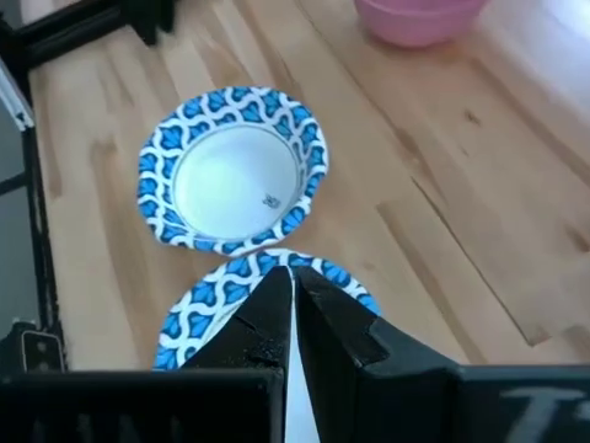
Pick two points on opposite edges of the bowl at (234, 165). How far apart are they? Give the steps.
Physical size ≈ 17.9 cm
Edge pixels: (139, 171), (327, 171)
Apparent size = 327 - 139 = 188 px
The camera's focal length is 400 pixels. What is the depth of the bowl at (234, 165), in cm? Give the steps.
Distance from the camera = focal length · physical size / apparent size = 400 · 17.9 / 188 = 38.1 cm
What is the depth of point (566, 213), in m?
0.33
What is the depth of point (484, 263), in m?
0.33
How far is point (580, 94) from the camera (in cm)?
37.4
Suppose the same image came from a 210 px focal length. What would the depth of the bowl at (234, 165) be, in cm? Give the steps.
Distance from the camera = focal length · physical size / apparent size = 210 · 17.9 / 188 = 20.0 cm
